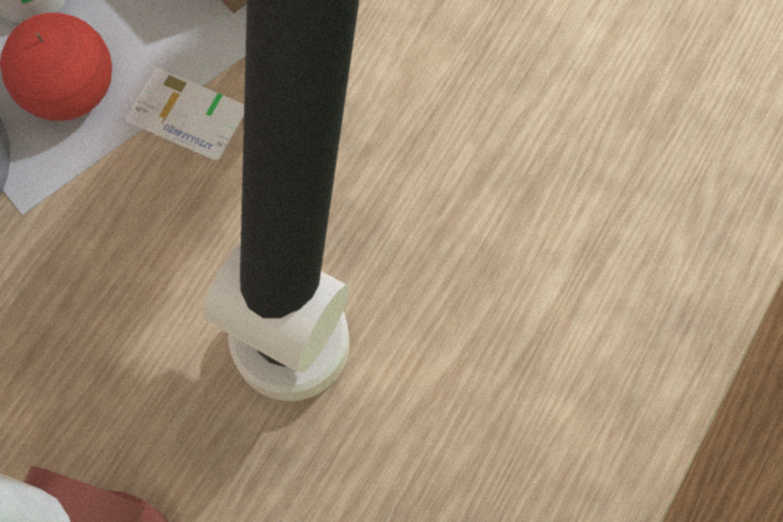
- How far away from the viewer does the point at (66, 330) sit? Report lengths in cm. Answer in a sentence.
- From the viewpoint of this photo, the point at (66, 330) is 82.2 cm away.
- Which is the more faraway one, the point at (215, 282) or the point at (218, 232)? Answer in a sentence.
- Of the point at (215, 282) and the point at (218, 232), the one with the larger depth is the point at (218, 232).
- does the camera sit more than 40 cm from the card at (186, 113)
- Yes
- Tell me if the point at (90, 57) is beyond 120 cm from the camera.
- No
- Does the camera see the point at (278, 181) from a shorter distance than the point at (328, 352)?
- Yes
